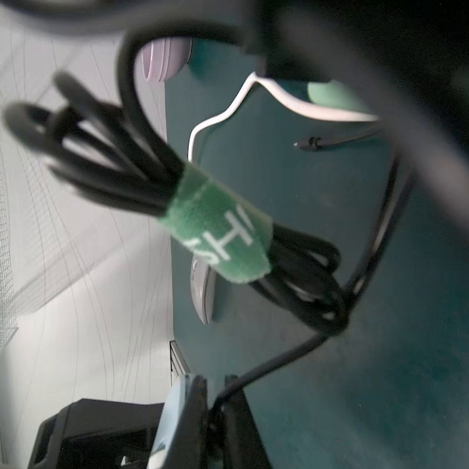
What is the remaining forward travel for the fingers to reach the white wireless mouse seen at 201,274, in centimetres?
24.2 centimetres along the approach axis.

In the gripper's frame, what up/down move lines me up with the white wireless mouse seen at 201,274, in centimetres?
Move the gripper 11.5 centimetres down.

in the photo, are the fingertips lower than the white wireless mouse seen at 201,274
Yes.

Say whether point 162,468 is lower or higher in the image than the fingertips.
Point 162,468 is lower in the image.

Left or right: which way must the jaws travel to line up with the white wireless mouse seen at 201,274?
Left, I think.

